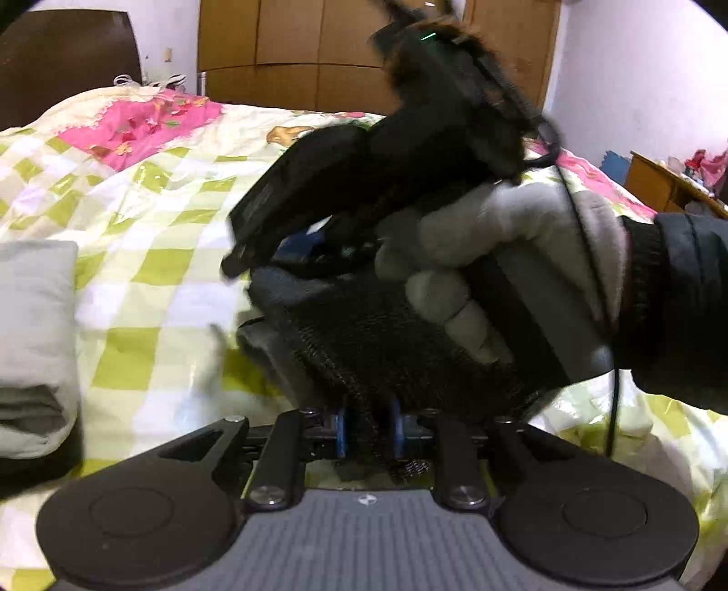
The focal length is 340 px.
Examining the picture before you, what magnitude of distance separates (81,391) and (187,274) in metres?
0.144

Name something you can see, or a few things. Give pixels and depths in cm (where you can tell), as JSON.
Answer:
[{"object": "grey garment", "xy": [32, 318]}, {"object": "checked bedspread", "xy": [150, 237], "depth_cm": 32.0}]

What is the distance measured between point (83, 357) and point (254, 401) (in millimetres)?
158

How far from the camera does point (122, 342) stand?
8.51 inches

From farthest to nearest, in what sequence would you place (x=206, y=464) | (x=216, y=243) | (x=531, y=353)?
(x=216, y=243)
(x=531, y=353)
(x=206, y=464)

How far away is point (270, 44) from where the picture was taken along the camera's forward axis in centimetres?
163.1

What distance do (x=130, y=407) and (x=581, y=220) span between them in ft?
0.881

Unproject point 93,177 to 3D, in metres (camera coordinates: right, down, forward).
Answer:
(-0.425, -0.215, 0.370)

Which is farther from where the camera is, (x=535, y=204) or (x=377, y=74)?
(x=377, y=74)

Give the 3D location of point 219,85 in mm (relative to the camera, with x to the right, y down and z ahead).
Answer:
(-995, -1566, 1766)

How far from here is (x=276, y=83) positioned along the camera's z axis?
1826mm

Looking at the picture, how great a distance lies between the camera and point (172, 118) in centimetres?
81.9

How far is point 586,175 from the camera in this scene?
889 mm

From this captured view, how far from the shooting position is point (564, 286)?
12.1 cm

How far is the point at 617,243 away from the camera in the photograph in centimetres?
10.8

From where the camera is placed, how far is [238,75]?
1746 mm

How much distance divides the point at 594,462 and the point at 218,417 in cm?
19.1

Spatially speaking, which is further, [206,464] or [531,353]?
[531,353]
